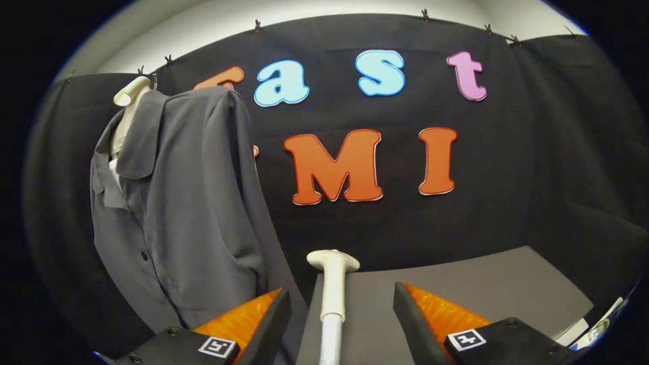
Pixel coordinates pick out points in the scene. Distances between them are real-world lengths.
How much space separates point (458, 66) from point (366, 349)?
1.22 m

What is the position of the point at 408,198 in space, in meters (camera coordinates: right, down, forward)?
(0.381, 0.080, 0.947)

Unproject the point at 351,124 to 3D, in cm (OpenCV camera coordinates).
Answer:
(10.9, -28.3, 89.1)

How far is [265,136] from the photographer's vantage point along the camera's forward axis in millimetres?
929

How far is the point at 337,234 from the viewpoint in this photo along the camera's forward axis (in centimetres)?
101.7

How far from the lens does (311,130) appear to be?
0.91m

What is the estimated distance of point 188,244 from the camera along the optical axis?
0.23m

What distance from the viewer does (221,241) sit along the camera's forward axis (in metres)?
0.24

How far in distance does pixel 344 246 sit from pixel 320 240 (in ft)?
0.40

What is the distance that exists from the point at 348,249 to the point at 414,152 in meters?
0.62

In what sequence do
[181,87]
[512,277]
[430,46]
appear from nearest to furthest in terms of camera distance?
1. [512,277]
2. [430,46]
3. [181,87]

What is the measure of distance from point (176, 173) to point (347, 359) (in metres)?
0.36

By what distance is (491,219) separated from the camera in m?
0.91

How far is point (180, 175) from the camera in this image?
0.23 meters

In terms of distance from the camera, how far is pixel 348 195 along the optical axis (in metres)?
0.97

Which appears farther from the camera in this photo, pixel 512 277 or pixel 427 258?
pixel 427 258

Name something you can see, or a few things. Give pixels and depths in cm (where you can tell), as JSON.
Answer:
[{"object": "white steamer handle", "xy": [332, 287]}, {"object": "grey shirt", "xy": [186, 206], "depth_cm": 23.1}, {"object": "grey desk", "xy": [509, 287], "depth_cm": 27.4}]
